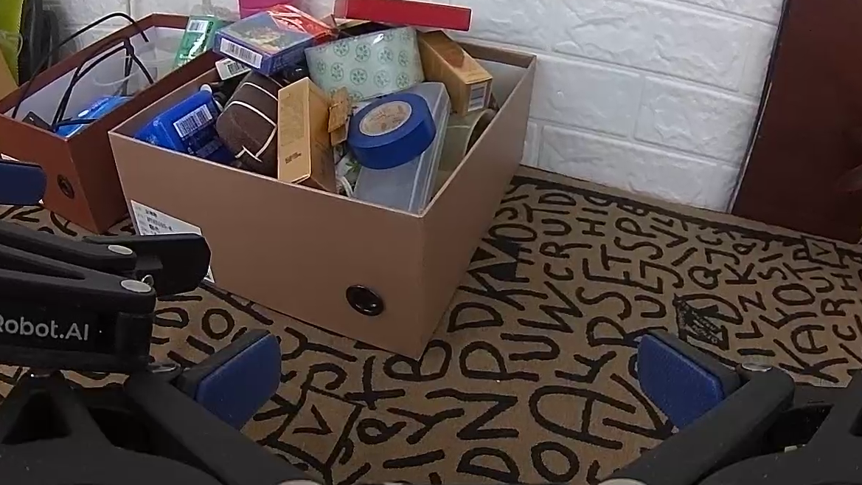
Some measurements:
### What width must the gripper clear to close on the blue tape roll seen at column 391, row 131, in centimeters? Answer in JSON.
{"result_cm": 5.5}

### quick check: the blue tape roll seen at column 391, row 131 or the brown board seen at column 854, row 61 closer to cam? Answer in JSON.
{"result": "blue tape roll"}

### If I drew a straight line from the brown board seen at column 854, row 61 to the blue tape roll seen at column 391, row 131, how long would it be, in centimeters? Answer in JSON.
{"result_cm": 41.9}

